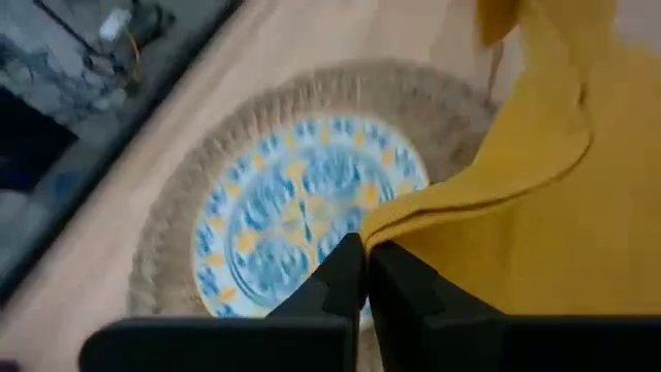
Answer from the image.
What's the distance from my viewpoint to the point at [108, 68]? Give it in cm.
249.5 cm
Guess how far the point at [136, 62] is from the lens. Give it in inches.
97.4 in
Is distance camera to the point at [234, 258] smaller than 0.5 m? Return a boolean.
true
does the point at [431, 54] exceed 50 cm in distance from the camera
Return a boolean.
false
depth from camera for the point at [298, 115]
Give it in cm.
35.7 cm
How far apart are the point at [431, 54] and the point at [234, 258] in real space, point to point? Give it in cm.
28.4 cm
